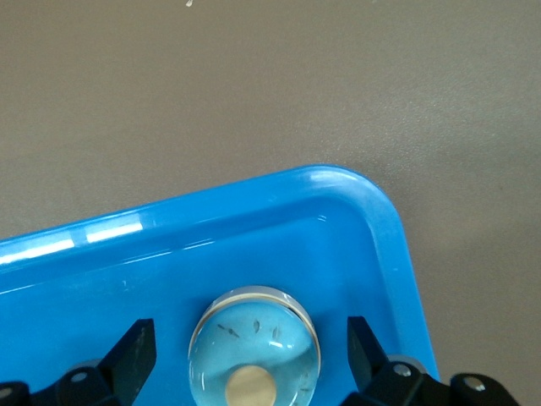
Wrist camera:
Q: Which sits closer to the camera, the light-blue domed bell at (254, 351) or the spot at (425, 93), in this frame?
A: light-blue domed bell at (254, 351)
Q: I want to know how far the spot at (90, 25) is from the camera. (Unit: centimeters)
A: 18
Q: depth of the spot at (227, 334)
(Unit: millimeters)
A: 137
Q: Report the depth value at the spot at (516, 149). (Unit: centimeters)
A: 17
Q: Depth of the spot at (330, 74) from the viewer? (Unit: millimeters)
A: 173
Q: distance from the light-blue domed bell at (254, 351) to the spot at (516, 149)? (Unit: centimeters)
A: 17
